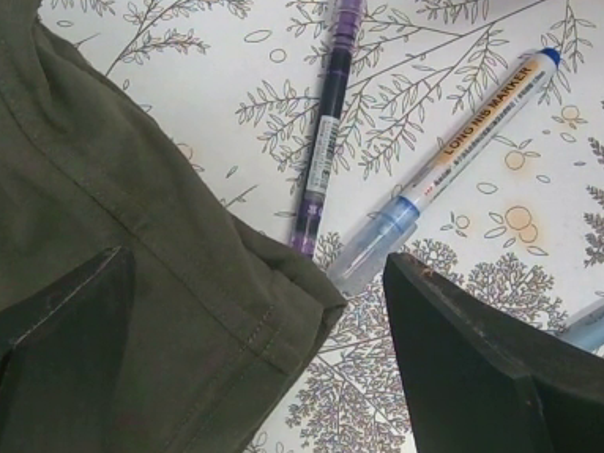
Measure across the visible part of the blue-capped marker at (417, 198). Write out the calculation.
Real size ≈ 13.4 cm
Edge pixels: (336, 287), (554, 49)
Size in the image = √((554 − 336)² + (287 − 49)²) = 323 px
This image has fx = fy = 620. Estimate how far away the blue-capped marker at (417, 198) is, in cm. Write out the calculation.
Depth = focal length × real size ÷ size in the image = 620 × 13.4 ÷ 323 = 25.7 cm
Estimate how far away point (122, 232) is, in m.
0.200
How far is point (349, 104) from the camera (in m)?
0.251
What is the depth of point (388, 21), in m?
0.258
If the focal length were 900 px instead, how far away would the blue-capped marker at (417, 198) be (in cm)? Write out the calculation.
Depth = focal length × real size ÷ size in the image = 900 × 13.4 ÷ 323 = 37.3 cm
